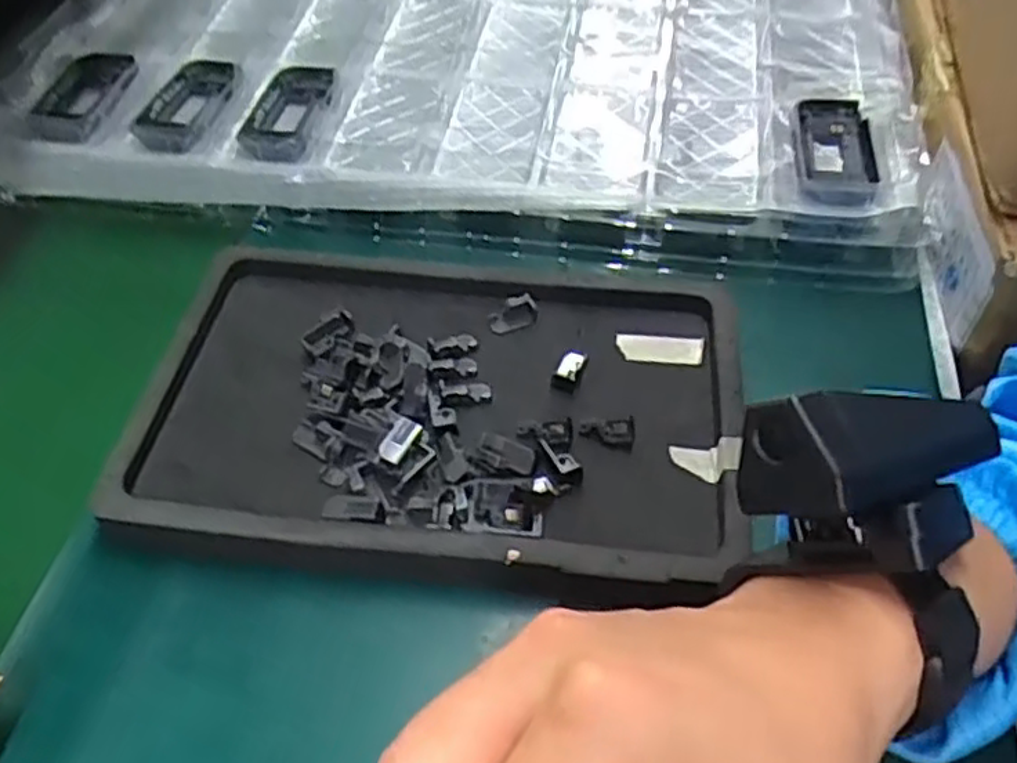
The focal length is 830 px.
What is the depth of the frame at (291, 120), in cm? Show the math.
Opposite edges: (309, 67), (262, 161)
Physical span ≈ 5.7 cm
Apparent span = √((309 − 262)² + (161 − 67)²) = 105 px
Distance from the camera = focal length × physical span ÷ apparent span = 830 × 5.7 ÷ 105 = 45.1 cm
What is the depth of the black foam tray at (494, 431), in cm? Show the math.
Opposite edges: (101, 476), (752, 526)
Physical span ≈ 27.7 cm
Apparent span = √((752 − 101)² + (526 − 476)²) = 653 px
Distance from the camera = focal length × physical span ÷ apparent span = 830 × 27.7 ÷ 653 = 35.2 cm
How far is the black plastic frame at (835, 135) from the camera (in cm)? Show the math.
Opposite edges: (843, 99), (843, 181)
Physical span ≈ 4.3 cm
Apparent span = 181 − 99 = 82 px
Distance from the camera = focal length × physical span ÷ apparent span = 830 × 4.3 ÷ 82 = 43.5 cm
